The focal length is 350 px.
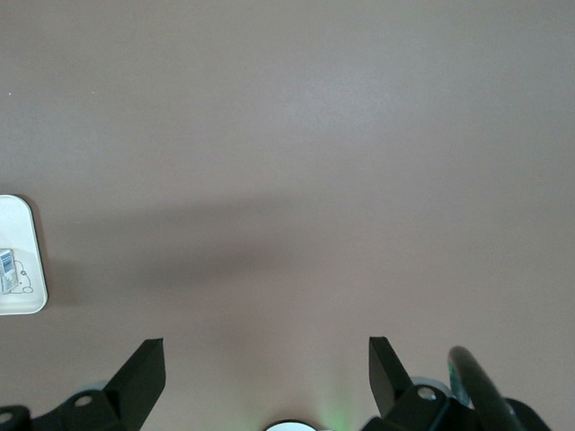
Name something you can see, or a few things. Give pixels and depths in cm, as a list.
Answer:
- tray (19, 295): 62.5 cm

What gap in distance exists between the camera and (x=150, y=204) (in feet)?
1.96

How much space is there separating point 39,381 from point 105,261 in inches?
11.51

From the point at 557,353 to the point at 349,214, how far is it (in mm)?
494

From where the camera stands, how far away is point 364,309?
64.1 centimetres

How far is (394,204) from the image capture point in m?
0.60

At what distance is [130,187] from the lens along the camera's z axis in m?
0.59

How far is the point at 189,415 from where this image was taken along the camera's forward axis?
691mm

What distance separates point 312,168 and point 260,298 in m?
0.25

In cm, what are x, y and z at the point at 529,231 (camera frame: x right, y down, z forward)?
(42.4, 2.5, 60.9)

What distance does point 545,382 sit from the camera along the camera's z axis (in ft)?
2.22

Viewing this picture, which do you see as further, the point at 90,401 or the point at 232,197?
the point at 232,197

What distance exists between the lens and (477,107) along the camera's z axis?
0.56 m

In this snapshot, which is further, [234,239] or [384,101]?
[234,239]

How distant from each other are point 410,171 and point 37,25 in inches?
25.16

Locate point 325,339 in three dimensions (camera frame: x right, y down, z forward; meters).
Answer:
(0.068, 0.232, 0.655)

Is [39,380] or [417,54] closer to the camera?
[417,54]

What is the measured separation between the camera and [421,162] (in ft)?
1.92
